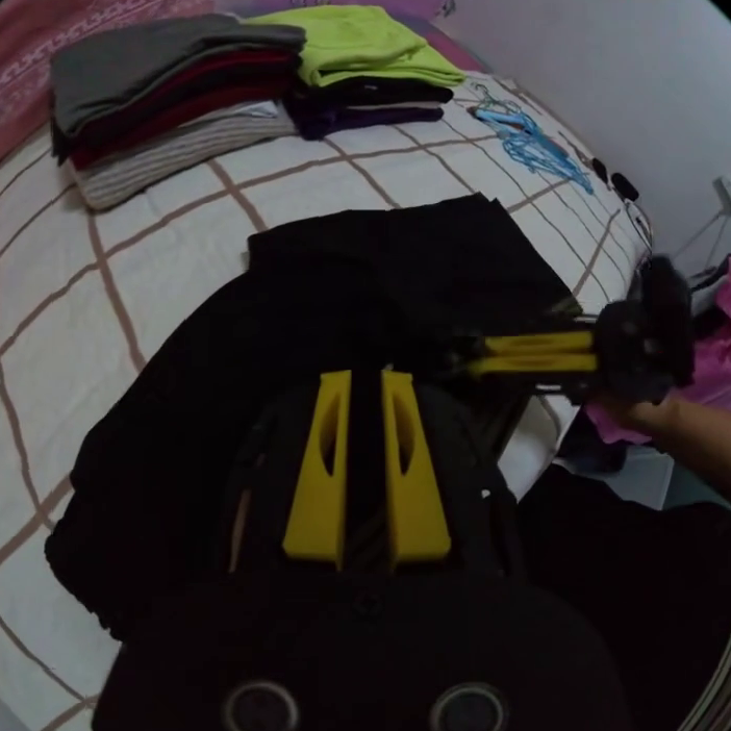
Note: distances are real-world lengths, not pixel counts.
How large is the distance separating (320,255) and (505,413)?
27.2 centimetres

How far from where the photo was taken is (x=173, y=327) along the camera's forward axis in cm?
26.3

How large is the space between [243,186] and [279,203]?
2.42 inches

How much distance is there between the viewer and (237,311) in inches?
9.67

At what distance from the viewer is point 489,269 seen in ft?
1.24

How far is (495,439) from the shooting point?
30.7cm

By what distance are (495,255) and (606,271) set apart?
462mm

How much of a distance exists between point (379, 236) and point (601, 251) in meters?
0.69

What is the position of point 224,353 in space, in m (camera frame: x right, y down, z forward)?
(-0.120, -0.011, 0.232)

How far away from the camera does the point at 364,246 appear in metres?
0.31

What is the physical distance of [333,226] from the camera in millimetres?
301

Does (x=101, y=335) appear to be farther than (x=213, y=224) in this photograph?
No

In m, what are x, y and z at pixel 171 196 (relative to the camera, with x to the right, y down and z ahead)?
(-0.257, -0.231, 0.303)

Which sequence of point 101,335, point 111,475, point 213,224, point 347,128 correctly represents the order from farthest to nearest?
1. point 347,128
2. point 213,224
3. point 101,335
4. point 111,475

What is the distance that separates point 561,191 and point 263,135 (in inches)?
30.71

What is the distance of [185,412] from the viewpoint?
0.21 meters

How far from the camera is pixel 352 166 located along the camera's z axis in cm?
40.3

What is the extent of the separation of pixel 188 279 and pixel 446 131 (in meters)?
0.65

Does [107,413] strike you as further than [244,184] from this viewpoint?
No

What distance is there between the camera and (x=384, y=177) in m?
0.41

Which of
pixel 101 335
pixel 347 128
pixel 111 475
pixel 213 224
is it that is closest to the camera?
pixel 111 475

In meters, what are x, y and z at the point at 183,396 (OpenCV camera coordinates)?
(-0.150, 0.024, 0.213)

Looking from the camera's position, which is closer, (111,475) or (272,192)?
(111,475)
